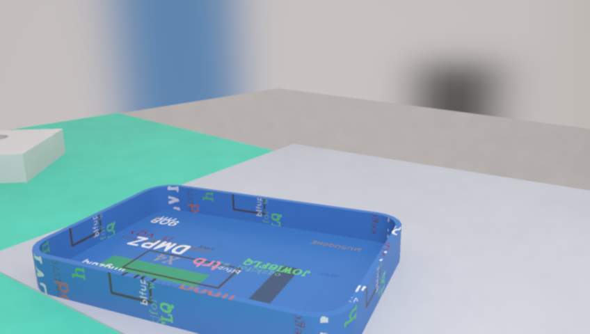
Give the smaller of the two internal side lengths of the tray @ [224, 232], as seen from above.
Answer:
5.2 in.
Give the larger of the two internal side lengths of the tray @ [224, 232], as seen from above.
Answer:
7.7 in.
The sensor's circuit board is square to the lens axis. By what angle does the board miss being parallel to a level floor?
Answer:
73 degrees.
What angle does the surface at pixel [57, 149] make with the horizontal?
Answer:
90 degrees.
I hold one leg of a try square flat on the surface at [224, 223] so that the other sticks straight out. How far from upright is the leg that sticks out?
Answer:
0 degrees.
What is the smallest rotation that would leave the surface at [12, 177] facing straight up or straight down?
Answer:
90 degrees.
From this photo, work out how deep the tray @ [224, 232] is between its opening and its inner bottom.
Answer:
0.8 in.
